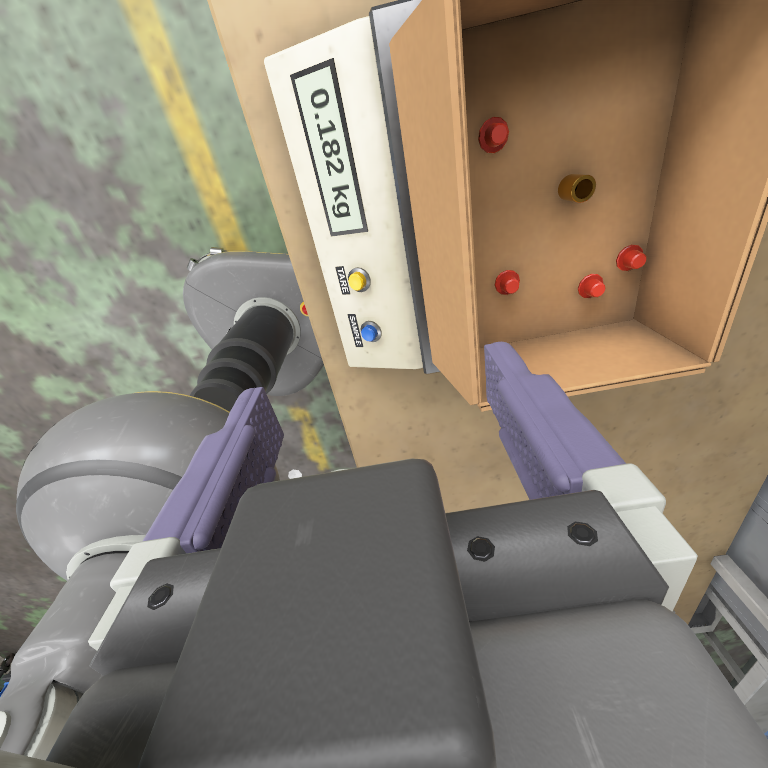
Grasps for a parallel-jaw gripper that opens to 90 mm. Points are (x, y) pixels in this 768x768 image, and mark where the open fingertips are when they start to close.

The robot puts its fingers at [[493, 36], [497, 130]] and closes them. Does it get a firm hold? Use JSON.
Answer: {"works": false, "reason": "finger_hits_object"}

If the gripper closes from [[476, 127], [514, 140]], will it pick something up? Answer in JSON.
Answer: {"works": false, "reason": "blocked"}

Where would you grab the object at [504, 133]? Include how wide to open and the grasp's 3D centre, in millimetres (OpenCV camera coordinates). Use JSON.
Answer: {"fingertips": [[487, 85], [497, 179]], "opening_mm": 63, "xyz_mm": [85, -194, 279]}

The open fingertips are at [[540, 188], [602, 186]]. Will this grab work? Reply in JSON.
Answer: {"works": true}

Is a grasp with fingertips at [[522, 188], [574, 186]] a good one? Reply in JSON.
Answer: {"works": false, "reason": "finger_hits_object"}

